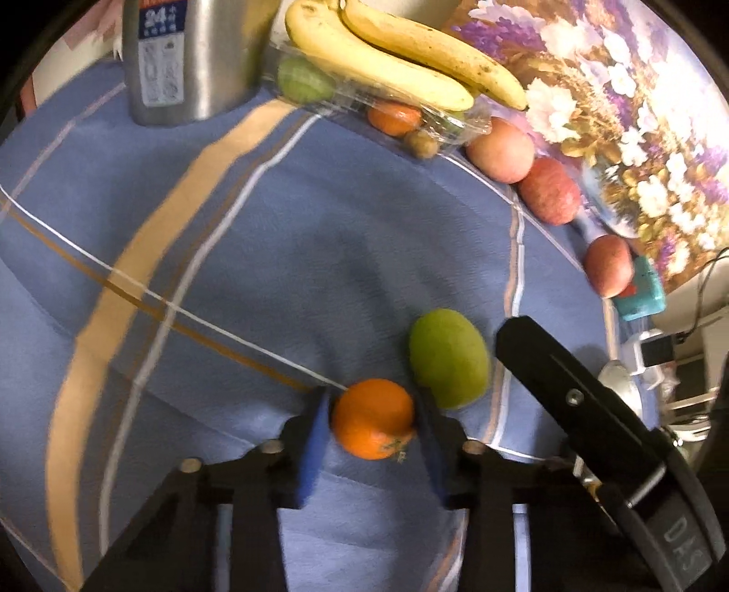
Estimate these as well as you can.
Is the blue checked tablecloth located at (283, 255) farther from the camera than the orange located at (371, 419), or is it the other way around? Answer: The blue checked tablecloth
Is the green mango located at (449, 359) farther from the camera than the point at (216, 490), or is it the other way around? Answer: The green mango located at (449, 359)
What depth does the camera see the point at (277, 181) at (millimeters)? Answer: 145 mm
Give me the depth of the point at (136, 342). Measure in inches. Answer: 3.8 in
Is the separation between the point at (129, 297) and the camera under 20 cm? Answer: Yes
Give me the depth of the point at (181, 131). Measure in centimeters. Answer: 13.0 cm
